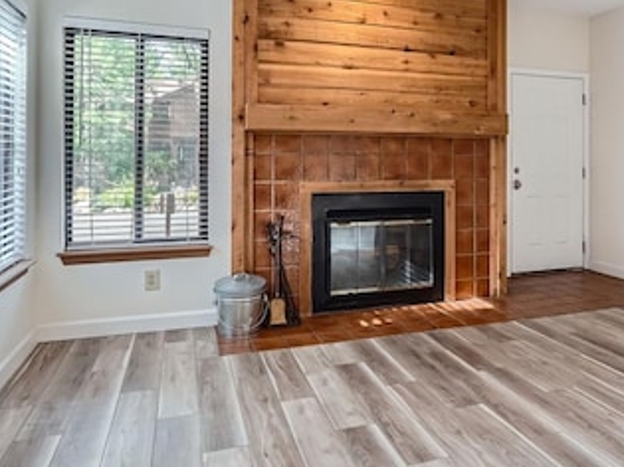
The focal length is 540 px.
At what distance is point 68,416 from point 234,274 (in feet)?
4.53

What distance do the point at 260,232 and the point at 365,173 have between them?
0.90 m

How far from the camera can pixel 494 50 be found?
13.7ft

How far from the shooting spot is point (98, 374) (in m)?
3.18

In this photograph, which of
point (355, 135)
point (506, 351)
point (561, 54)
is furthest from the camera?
point (561, 54)

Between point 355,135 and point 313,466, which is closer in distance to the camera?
point 313,466

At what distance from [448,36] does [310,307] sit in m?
2.37

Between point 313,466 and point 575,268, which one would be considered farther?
point 575,268

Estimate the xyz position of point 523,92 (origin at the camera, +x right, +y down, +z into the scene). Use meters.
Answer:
(2.07, -1.38, 4.88)

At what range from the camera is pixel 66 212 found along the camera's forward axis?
3691 mm

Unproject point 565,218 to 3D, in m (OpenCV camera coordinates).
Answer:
(2.59, -0.15, 5.19)

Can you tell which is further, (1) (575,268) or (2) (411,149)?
(1) (575,268)

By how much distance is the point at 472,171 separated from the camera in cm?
436

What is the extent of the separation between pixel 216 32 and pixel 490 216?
8.52 feet

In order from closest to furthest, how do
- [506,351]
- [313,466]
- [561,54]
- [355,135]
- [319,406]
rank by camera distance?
[313,466] → [319,406] → [506,351] → [355,135] → [561,54]

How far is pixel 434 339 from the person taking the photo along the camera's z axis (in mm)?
3468

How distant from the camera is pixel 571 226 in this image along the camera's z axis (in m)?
5.22

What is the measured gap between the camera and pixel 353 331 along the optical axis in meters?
3.70

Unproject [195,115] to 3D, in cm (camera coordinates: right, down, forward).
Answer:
(-77, -82, 376)

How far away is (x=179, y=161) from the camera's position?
378cm

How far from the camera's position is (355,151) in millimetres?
4070

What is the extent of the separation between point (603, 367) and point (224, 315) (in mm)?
2290

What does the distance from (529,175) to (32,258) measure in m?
4.11
